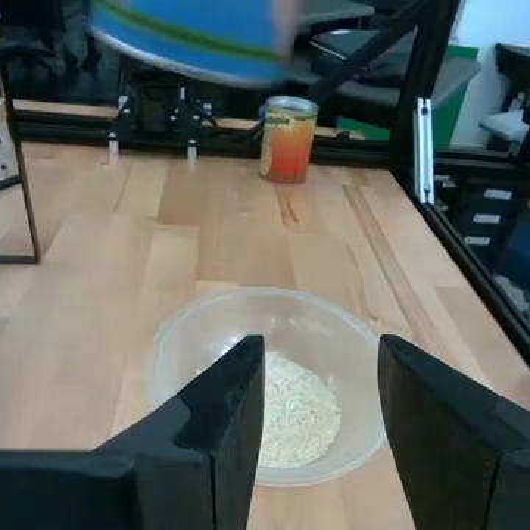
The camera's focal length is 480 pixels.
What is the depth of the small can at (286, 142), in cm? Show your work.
Real span ≈ 10.9 cm
Edge pixels: (281, 183), (293, 97)
Apparent span = √((293 - 281)² + (183 - 97)²) = 87 px
Distance = focal length × real span / apparent span = 480 × 10.9 / 87 = 60.1 cm
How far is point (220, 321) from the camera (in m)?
0.35
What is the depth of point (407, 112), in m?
0.68
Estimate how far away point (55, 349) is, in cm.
34.8
